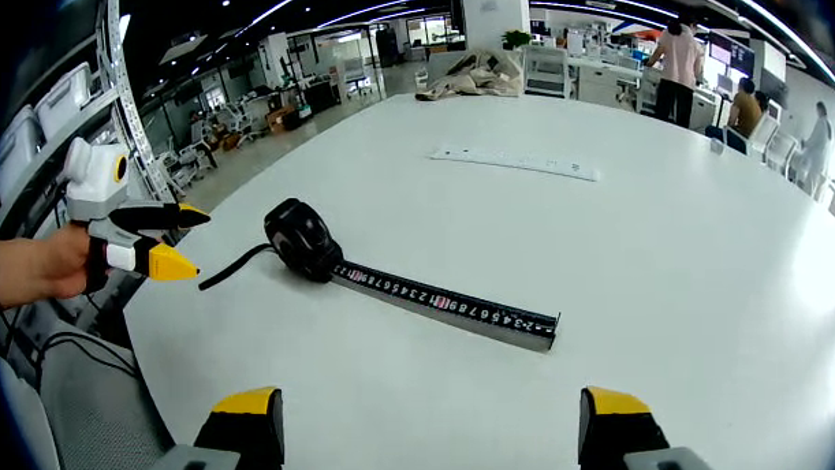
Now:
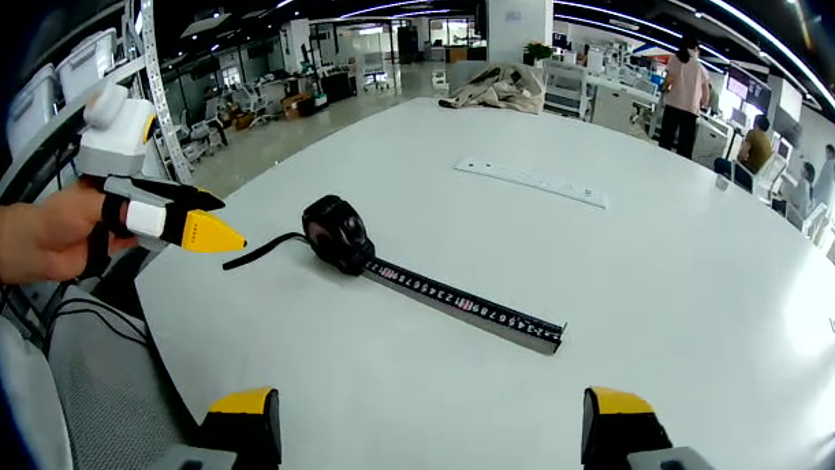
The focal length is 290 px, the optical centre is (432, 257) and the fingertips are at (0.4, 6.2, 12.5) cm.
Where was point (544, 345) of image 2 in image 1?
[536, 341]
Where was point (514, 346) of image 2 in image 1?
[502, 344]
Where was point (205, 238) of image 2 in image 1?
[166, 270]
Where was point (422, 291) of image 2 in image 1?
[394, 292]
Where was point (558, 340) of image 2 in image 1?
[552, 334]
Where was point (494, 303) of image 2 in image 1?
[473, 298]
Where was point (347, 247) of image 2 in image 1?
[309, 252]
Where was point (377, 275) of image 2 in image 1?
[346, 279]
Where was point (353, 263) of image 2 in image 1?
[318, 268]
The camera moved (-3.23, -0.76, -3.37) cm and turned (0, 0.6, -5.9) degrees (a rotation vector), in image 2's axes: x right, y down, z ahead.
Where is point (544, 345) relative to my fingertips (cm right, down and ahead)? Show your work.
Same point in image 1: (536, 341)
Lens distortion: too large to triangulate
Estimated depth ≈ 25.3 cm
Right of the camera ≈ 10.7 cm
Down from the camera ≈ 8.5 cm
Offset = (right, down, depth) − fingertips = (10.7, 8.5, 25.3) − (0.4, 6.2, 12.5) = (10.3, 2.3, 12.8) cm
Is that point where the fingertips would close? no
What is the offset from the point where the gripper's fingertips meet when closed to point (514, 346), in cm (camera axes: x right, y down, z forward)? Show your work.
Same point in image 1: (502, 344)
Lens distortion: too large to triangulate
Estimated depth ≈ 26.4 cm
Right of the camera ≈ 7.9 cm
Down from the camera ≈ 8.6 cm
Offset = (right, down, depth) − fingertips = (7.9, 8.6, 26.4) − (0.4, 6.2, 12.5) = (7.5, 2.4, 13.9) cm
Is that point where the fingertips would close? no
